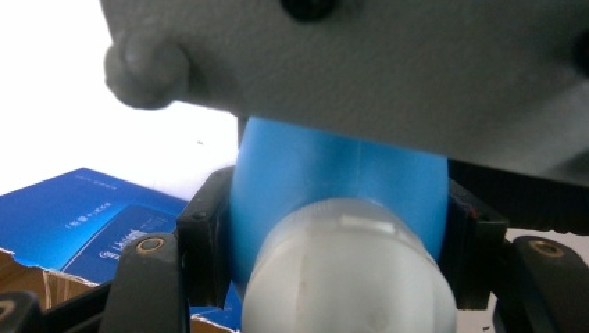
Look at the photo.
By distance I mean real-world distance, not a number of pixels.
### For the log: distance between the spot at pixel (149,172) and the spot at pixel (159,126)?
approximately 2.3 in

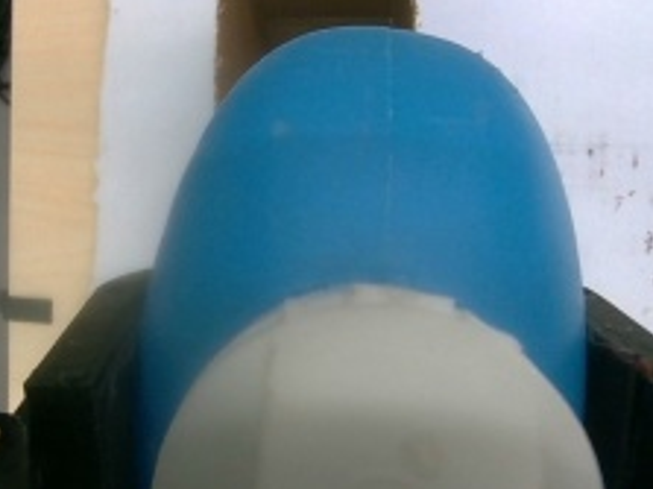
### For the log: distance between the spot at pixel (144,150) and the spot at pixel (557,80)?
approximately 12.3 in

